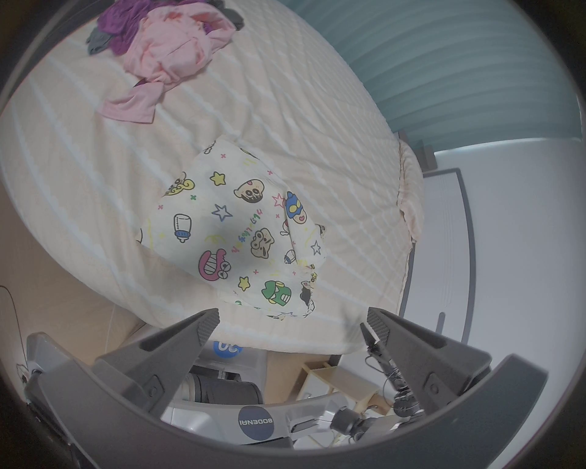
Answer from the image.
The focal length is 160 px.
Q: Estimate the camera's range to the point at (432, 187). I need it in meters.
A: 1.044 meters
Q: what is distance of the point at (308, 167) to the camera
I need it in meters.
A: 0.356 meters
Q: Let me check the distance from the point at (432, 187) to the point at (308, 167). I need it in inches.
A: 54.3 inches
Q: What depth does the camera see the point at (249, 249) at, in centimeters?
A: 23.5 centimeters
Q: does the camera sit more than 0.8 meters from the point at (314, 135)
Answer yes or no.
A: no
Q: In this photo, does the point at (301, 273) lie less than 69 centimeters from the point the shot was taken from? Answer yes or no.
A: yes
